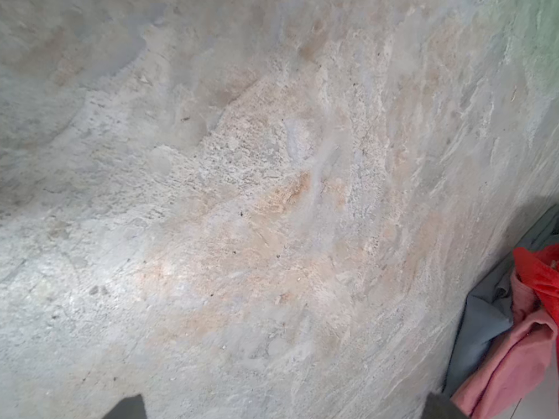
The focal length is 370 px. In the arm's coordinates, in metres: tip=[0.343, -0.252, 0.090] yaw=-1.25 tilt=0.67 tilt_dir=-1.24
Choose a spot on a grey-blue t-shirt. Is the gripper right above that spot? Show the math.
Grey-blue t-shirt: at (485, 325)
Going straight down, the gripper lands at: (162, 261)
Gap right in the picture ≈ 0.294 m
Gap up in the picture ≈ -0.189 m
Picture right, in the arm's axes = (cos(yaw), sin(yaw)) = (cos(-1.25), sin(-1.25)) = (0.315, -0.949)
Picture up, in the arm's axes = (-sin(yaw), cos(yaw)) = (0.949, 0.315)
Move = gap right × picture right + gap up × picture up = 0.294 × (0.315, -0.949) + (-0.189) × (0.949, 0.315) = (-0.087, -0.339) m
New position = tip + move = (0.343, -0.252) + (-0.087, -0.339) = (0.256, -0.591) m
Distance to move = √((-0.087)² + (-0.339)²) = 0.350 m
Lined up (within 0.02 m)? 0.350 ≥ 0.02, so no
